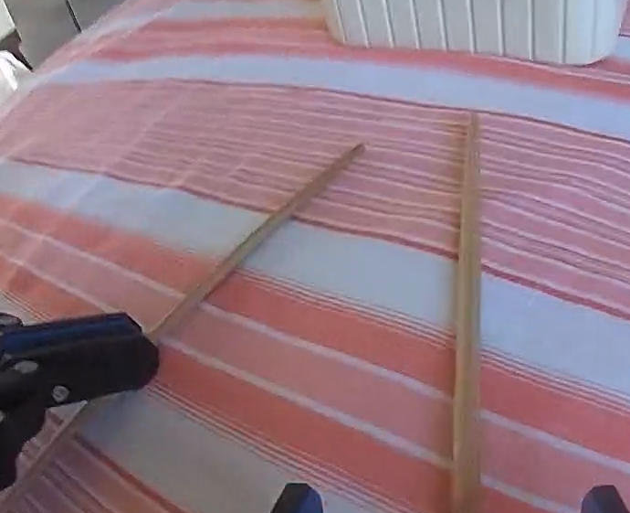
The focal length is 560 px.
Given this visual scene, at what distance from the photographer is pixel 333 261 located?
19.3 cm

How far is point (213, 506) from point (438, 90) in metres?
0.197

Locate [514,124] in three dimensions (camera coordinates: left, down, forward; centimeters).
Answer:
(-8.0, -5.6, 21.8)

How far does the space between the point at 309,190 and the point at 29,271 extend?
5.69 inches

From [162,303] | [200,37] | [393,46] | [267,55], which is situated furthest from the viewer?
[200,37]

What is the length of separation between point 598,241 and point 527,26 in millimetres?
126

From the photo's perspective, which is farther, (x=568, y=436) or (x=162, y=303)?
(x=162, y=303)

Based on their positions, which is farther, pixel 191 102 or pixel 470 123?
pixel 191 102

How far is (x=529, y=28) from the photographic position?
239 millimetres

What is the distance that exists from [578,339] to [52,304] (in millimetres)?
209

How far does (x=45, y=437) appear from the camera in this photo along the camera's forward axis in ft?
0.592

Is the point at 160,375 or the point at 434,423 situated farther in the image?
the point at 160,375

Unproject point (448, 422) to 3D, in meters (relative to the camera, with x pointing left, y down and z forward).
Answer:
(-0.035, 0.044, 0.142)

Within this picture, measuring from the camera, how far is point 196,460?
0.156 metres

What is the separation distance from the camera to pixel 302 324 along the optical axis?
17.9 cm

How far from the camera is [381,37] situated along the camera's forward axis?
287 millimetres

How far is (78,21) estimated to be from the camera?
1.225 metres

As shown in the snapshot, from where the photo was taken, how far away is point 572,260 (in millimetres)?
167

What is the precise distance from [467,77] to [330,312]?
142 mm

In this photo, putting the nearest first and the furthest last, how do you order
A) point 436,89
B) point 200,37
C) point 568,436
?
point 568,436 < point 436,89 < point 200,37

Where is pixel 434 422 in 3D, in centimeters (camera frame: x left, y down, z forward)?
(-3.1, 4.4, 14.3)

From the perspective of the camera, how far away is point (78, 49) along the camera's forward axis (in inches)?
18.58
